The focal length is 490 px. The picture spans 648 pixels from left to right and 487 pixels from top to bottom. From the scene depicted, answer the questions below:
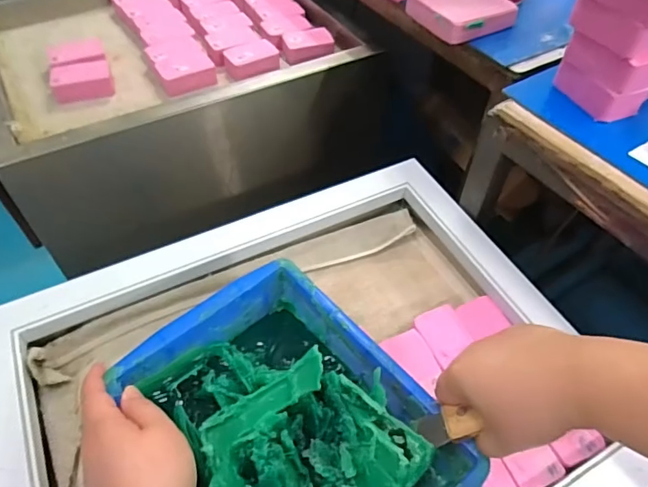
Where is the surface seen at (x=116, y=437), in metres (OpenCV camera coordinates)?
(-0.130, 0.122, 0.313)

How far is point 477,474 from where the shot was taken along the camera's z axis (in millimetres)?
336

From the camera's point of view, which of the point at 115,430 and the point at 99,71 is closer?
the point at 115,430

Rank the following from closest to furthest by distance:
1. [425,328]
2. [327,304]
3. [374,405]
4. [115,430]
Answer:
[115,430], [374,405], [327,304], [425,328]

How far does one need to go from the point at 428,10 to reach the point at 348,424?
0.434 metres

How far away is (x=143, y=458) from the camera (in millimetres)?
306

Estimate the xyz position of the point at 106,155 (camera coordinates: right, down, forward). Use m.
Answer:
(-0.274, -0.111, 0.616)

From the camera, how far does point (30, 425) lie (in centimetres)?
40.7

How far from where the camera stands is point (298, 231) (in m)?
0.572

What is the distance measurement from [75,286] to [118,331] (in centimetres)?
6.1

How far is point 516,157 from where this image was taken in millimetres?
459

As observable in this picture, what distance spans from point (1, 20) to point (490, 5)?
710 millimetres

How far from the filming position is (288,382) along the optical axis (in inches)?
14.85

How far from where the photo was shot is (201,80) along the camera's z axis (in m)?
0.665

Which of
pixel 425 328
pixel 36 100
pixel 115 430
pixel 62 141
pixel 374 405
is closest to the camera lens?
pixel 115 430

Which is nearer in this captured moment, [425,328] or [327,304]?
[327,304]

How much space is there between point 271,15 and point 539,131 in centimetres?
50.8

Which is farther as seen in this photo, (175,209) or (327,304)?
(175,209)

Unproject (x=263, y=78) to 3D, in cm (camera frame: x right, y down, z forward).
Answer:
(-7.9, -21.7, 63.2)

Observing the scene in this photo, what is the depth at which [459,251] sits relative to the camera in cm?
53.9

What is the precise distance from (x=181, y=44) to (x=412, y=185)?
1.287ft

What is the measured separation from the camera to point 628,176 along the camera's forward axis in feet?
1.261

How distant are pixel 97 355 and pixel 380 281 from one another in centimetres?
30.0
